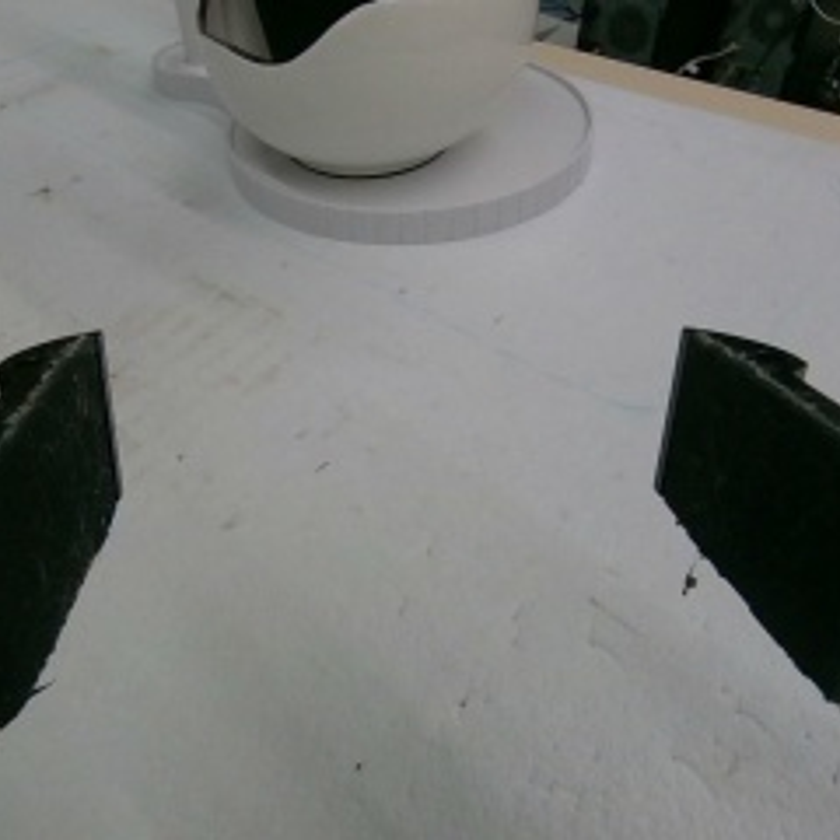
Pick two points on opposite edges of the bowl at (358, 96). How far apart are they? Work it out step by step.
True size ≈ 11.2 cm
Opposite edges: (215, 87), (505, 87)
Size in the image = 505 - 215 = 290 px
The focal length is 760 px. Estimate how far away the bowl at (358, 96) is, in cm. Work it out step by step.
Distance = focal length * true size / size in the image = 760 * 11.2 / 290 = 29.4 cm
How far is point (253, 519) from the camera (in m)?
0.21
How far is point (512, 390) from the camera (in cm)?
24.2
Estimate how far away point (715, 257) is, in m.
0.28
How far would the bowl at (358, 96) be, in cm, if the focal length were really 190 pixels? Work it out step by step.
Distance = focal length * true size / size in the image = 190 * 11.2 / 290 = 7.3 cm
